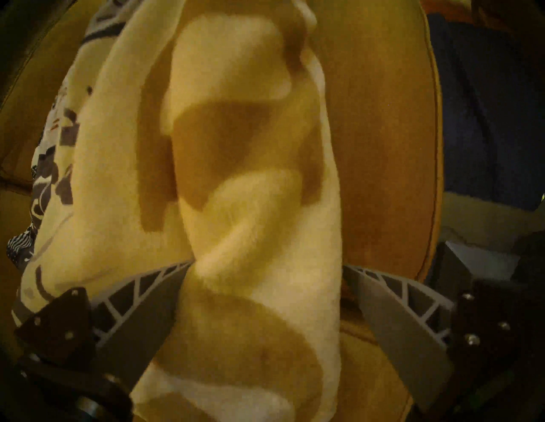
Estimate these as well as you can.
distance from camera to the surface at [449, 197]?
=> It's 21.6 inches away.
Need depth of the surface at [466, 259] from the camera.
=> Around 16.8 inches.
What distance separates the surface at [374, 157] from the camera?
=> I'd estimate 5.0 inches.
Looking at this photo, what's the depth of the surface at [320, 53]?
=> 5.2 inches from the camera.
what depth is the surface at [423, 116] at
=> Depth: 5.5 inches.
